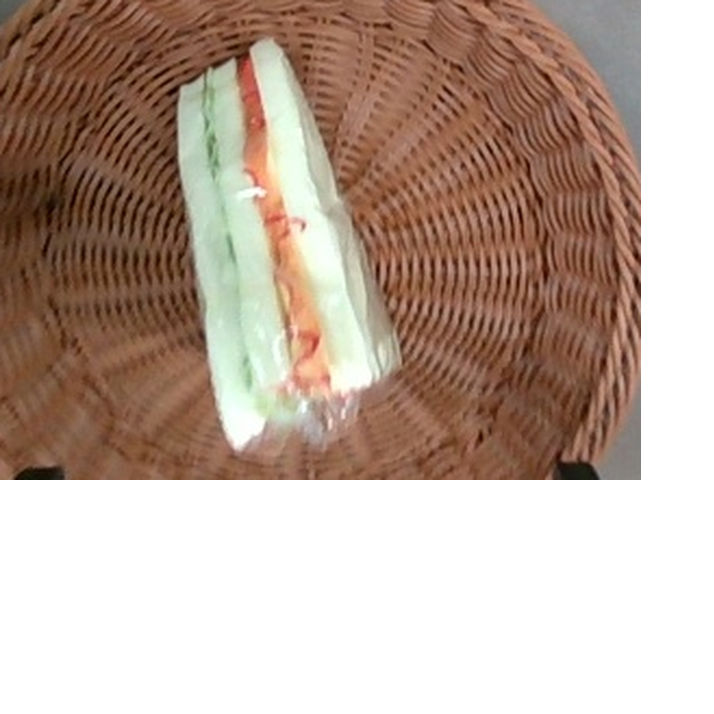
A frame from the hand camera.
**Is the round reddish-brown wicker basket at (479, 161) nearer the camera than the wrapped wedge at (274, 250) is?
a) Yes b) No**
b)

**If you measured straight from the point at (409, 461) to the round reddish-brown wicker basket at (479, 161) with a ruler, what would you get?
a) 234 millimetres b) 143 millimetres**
b)

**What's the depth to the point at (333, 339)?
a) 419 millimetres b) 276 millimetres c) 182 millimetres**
b)

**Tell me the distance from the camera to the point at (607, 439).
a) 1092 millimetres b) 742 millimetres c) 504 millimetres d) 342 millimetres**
d)

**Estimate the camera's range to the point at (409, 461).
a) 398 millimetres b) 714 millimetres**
a)

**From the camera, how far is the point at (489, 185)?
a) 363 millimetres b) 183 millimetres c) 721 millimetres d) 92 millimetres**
a)

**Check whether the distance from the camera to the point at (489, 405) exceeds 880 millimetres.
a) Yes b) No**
b)

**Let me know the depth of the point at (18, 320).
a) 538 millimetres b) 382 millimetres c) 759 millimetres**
b)

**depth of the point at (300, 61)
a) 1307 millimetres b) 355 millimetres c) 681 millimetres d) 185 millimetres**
b)

